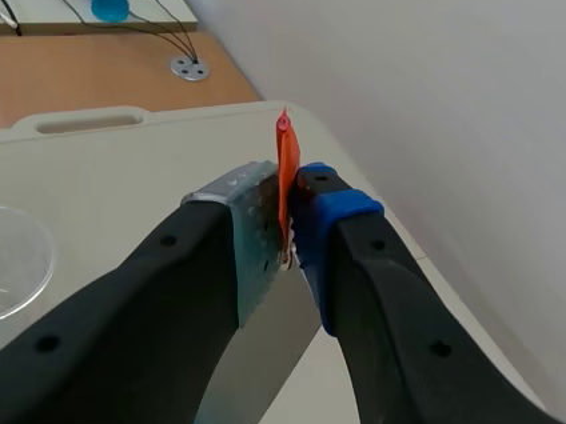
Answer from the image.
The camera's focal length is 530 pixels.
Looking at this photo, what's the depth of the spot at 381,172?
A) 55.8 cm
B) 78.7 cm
B
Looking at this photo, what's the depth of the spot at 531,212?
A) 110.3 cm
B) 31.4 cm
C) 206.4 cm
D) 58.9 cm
D
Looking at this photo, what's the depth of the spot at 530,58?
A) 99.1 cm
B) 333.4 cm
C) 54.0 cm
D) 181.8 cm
C
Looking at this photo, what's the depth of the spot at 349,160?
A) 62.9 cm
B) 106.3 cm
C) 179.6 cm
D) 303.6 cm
A
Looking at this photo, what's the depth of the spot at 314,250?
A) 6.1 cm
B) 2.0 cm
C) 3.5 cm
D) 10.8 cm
D
